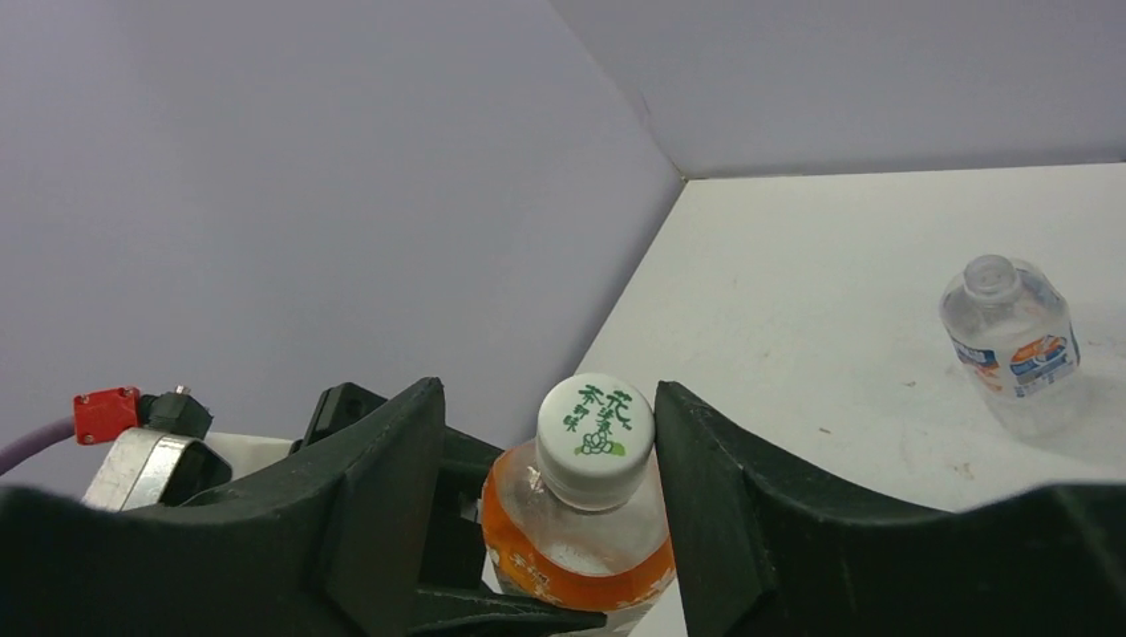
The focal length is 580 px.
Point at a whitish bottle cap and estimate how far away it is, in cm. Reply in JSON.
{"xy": [596, 430], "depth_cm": 14.0}
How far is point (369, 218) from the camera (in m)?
0.684
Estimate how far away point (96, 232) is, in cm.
53.4
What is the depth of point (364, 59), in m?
0.654
